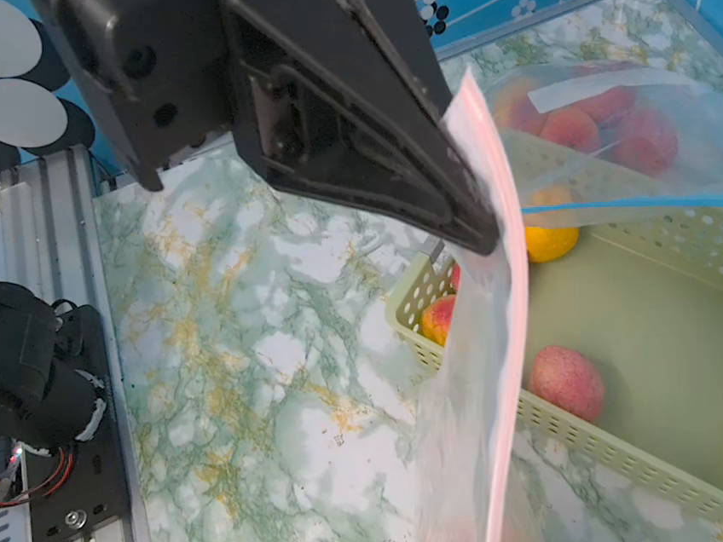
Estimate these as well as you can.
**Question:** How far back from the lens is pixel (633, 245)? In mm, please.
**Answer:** Approximately 501 mm.

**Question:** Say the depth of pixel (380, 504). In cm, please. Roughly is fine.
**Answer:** 44 cm from the camera.

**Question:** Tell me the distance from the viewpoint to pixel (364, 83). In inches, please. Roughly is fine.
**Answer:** Roughly 5 in from the viewpoint.

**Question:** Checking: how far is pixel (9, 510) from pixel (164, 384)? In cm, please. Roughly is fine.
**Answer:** Roughly 14 cm in a straight line.

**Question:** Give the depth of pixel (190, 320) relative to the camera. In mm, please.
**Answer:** Around 562 mm.

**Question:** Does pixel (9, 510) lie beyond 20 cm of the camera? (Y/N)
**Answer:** Y

